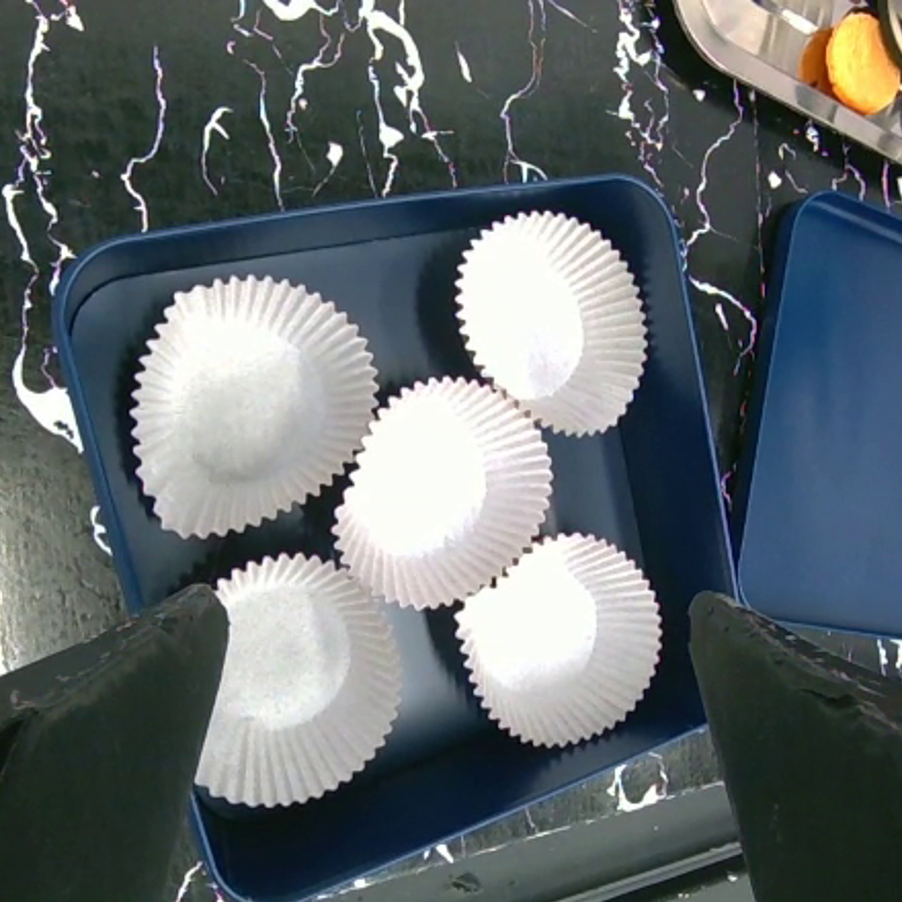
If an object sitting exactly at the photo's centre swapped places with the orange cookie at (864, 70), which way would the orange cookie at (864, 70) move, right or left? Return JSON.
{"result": "left"}

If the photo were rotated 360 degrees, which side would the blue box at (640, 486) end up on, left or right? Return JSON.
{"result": "right"}

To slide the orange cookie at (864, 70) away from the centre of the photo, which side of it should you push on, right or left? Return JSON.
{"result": "left"}

